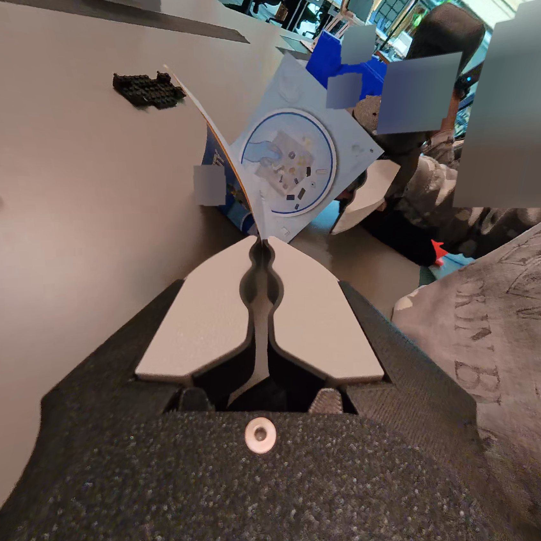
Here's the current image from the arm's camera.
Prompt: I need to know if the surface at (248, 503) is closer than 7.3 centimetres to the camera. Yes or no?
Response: yes

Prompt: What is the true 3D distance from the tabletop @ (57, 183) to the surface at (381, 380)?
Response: 23.2 centimetres

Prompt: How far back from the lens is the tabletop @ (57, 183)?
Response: 18.0 centimetres

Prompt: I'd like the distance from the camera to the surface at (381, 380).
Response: 6.6 centimetres

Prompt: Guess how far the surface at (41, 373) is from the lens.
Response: 12.9 centimetres

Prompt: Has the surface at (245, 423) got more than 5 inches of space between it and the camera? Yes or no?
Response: no

